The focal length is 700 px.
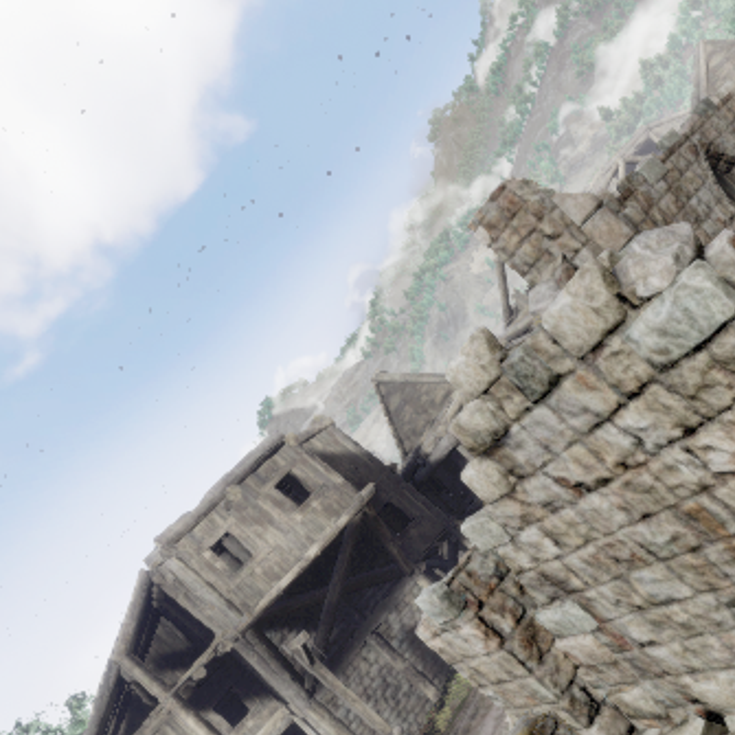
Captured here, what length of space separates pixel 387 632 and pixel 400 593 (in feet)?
4.08

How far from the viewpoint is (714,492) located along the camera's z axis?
445 cm

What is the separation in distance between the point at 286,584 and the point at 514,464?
1409 cm

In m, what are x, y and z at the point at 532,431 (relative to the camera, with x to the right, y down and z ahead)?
(1.31, 0.50, 5.36)

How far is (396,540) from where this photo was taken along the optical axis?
22.1 metres

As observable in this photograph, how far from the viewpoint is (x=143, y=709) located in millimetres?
24699

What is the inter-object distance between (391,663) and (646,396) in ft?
59.0

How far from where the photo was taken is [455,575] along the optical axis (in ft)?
24.4

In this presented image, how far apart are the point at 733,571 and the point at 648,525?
708 millimetres

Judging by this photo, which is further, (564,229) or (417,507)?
(417,507)

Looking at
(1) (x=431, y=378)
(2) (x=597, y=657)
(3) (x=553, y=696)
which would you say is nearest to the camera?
(2) (x=597, y=657)

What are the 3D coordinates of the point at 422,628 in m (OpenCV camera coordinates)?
(0.67, 3.11, 8.07)

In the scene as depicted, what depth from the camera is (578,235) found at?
34.2 ft

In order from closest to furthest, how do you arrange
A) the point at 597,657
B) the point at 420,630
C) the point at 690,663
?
1. the point at 690,663
2. the point at 597,657
3. the point at 420,630

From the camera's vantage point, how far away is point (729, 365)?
152 inches

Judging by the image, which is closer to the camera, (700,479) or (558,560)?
(700,479)

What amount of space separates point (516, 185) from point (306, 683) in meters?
14.8

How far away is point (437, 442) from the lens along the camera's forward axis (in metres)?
24.9

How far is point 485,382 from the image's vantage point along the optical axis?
5331 mm

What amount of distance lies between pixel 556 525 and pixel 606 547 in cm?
49

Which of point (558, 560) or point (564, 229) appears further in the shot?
point (564, 229)

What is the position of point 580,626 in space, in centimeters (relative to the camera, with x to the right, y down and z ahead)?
(209, 254, 642)

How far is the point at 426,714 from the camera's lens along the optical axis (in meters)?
19.6
